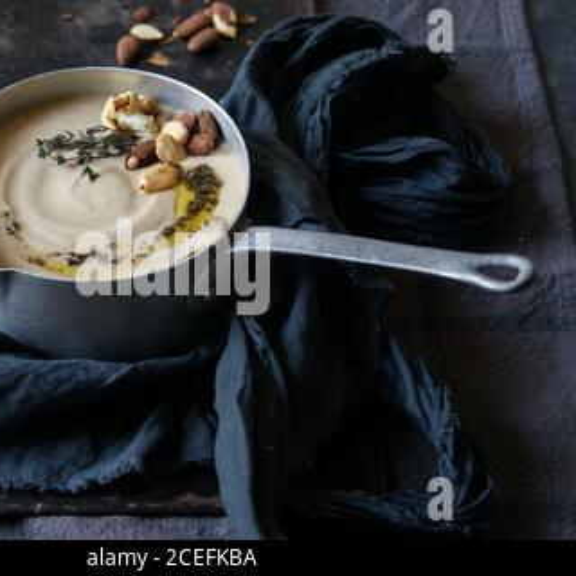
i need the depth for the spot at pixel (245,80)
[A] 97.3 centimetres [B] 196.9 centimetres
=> A
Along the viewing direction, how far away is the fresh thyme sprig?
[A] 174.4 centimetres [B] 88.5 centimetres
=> B
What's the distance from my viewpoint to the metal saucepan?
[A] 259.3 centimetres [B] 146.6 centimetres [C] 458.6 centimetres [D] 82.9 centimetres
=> D
